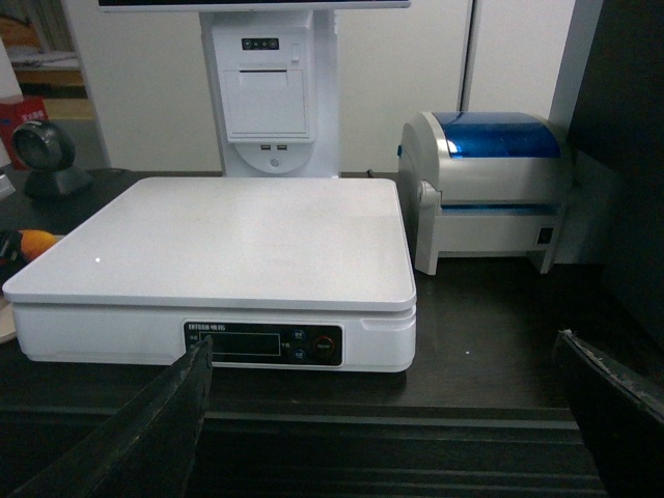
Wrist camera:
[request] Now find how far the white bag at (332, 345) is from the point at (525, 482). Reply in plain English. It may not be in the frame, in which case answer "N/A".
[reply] N/A
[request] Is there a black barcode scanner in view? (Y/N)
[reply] Y.
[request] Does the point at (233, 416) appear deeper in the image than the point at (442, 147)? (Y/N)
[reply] N.
